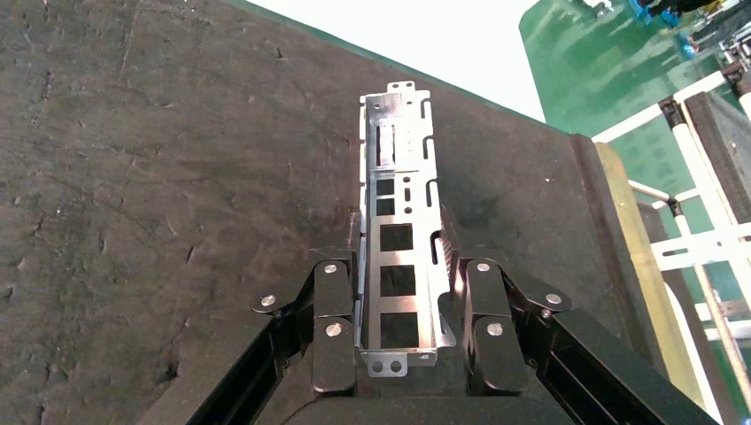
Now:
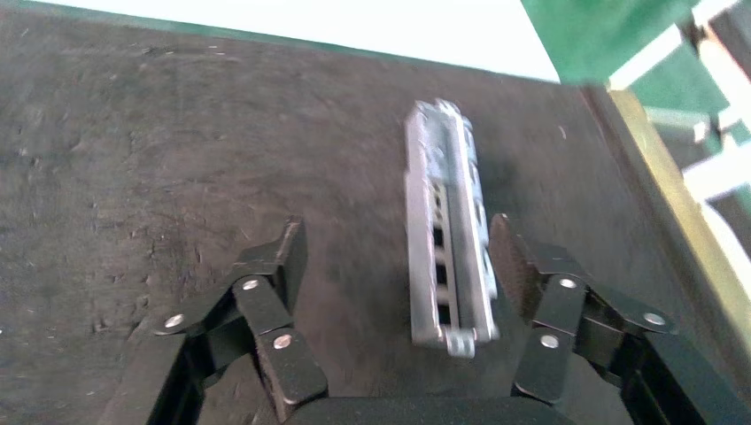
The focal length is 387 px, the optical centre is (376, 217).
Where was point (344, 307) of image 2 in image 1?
hidden
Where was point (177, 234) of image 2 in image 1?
[80, 211]
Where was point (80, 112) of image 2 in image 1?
out of view
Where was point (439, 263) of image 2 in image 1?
moved
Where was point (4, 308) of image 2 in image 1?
out of view
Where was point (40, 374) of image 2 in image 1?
out of view
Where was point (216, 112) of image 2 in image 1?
[170, 74]
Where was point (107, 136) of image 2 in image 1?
[13, 71]
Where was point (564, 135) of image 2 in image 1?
[548, 183]
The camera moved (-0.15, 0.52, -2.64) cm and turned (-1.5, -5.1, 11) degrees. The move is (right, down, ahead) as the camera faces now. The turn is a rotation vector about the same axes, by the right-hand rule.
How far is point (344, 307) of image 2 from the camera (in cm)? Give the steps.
Same point in image 1: hidden, so can't triangulate
Estimated depth ≈ 17.5 cm
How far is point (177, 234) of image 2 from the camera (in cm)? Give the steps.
Same point in image 1: (80, 211)
Lens distortion: small
Without the rotation = (80, 211) rotated by (1.5, 5.1, -11) degrees = (134, 252)
Parallax in x = 134 - 177 = -43 px
Pixels from centre = 134 - 376 = -242 px
Depth = (focal length * move right - pixels from centre * move ahead) / parallax = (387 * (-0.15) - (-242) * (-2.64)) / (-43) = (-58.05 - 638.88) / (-43) = -696.93 / (-43) = 16.2 cm
